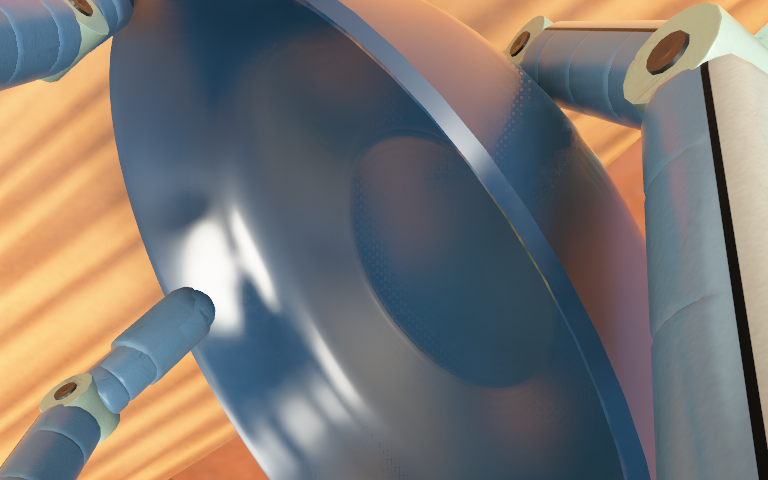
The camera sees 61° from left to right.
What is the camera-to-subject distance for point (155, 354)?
159mm

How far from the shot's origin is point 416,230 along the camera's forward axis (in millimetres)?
166

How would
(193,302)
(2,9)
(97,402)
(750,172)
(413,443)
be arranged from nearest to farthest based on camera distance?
(750,172) → (2,9) → (97,402) → (193,302) → (413,443)

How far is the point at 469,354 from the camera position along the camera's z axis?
0.563 feet

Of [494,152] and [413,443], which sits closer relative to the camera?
[494,152]

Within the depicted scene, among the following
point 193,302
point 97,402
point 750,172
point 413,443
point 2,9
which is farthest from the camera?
point 413,443

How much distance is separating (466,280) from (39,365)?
0.606 ft

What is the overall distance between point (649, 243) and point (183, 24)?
0.375 ft

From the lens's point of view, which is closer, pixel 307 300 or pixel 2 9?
pixel 2 9

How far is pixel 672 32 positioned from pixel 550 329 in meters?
0.08

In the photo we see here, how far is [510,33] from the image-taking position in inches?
8.31

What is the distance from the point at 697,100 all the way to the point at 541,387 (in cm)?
9.9

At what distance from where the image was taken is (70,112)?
212 millimetres

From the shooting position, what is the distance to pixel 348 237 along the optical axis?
0.19 m

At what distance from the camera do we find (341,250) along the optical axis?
0.20 metres

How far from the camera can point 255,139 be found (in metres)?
0.19

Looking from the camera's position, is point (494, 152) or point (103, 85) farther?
point (103, 85)

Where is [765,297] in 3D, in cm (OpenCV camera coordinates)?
(2.9, 0.4, 4.9)

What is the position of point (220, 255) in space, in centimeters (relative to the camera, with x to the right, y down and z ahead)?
(-5.2, 0.5, 20.7)

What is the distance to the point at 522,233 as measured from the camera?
7.4 centimetres

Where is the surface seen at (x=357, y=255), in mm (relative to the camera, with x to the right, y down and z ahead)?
(-8, 5, 194)

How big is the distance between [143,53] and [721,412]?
0.14m

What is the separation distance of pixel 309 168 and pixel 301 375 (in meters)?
0.07
